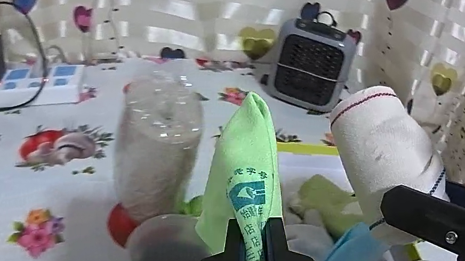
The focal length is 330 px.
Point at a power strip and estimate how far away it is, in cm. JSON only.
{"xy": [54, 91], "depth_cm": 40.1}
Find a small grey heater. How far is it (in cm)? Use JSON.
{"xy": [306, 66], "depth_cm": 48.2}
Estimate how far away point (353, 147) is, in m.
0.158
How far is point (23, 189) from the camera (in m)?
0.284
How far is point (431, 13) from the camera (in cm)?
49.6
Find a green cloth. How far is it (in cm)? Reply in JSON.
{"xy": [244, 189], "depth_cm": 11.7}
